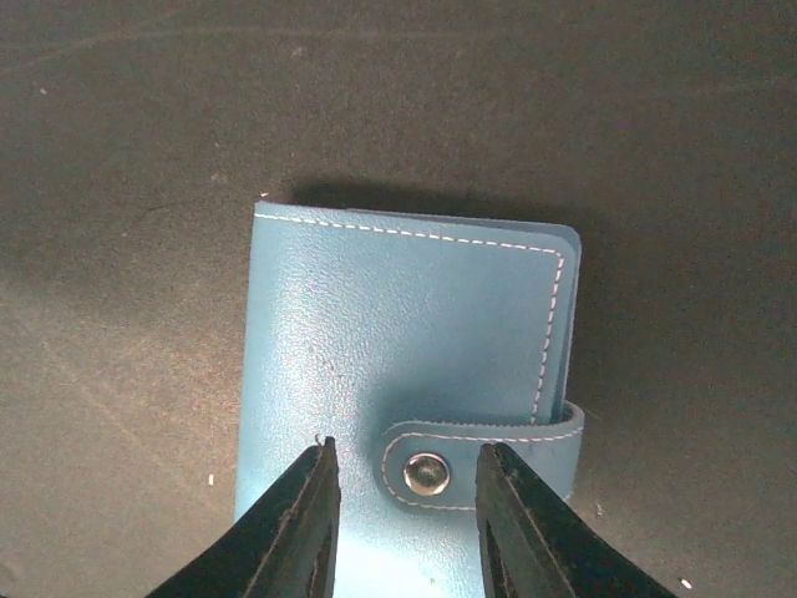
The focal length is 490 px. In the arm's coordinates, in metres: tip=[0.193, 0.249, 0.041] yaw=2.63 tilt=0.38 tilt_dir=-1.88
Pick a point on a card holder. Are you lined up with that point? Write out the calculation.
Card holder: at (407, 335)
Where the gripper would land: (410, 454)
Offset right in the picture ≈ 0.000 m
Offset up in the picture ≈ 0.025 m
Picture right, in the arm's axes = (cos(yaw), sin(yaw)) = (cos(2.63), sin(2.63)) = (-0.872, 0.490)
Picture up, in the arm's axes = (-sin(yaw), cos(yaw)) = (-0.490, -0.872)
Move = offset right · picture right + offset up · picture up = 0.000 · (-0.872, 0.490) + 0.025 · (-0.490, -0.872) = (-0.012, -0.022) m
New position = tip + move = (0.193, 0.249) + (-0.012, -0.022) = (0.181, 0.227) m
Distance to move = √((-0.012)² + (-0.022)²) = 0.025 m
Lined up (within 0.02 m)? 0.025 ≥ 0.02, so no
